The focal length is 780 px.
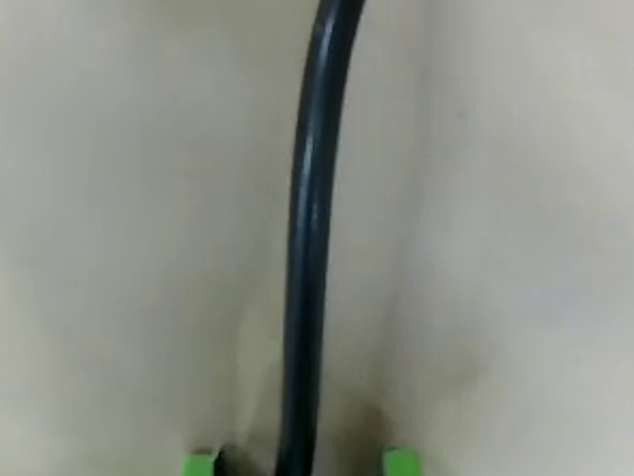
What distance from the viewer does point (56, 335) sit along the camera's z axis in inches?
5.55

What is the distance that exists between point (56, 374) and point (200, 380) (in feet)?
0.093

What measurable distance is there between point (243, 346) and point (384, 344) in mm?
27

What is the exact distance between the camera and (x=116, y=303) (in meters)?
0.140

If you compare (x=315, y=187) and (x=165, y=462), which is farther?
(x=165, y=462)

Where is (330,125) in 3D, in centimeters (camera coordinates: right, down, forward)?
(0.2, -1.8, 12.2)

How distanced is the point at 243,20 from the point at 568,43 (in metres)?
0.058

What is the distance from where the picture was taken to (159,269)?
0.456 feet

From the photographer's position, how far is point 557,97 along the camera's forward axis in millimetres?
136

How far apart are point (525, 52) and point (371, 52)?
0.028m

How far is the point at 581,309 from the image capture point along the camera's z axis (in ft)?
0.481

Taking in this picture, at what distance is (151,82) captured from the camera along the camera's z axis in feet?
0.428

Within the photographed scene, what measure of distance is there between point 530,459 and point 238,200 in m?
0.082

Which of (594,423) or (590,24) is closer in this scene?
(590,24)

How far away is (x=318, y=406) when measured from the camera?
0.136 m

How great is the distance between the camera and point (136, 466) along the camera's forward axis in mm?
149

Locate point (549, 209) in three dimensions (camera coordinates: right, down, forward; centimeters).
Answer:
(4.4, -0.6, 14.1)

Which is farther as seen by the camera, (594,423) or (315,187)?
(594,423)

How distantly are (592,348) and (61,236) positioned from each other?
0.106m

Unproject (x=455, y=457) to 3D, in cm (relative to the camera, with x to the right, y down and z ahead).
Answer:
(2.9, 4.5, 15.4)

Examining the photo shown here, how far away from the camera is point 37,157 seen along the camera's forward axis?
13.2cm
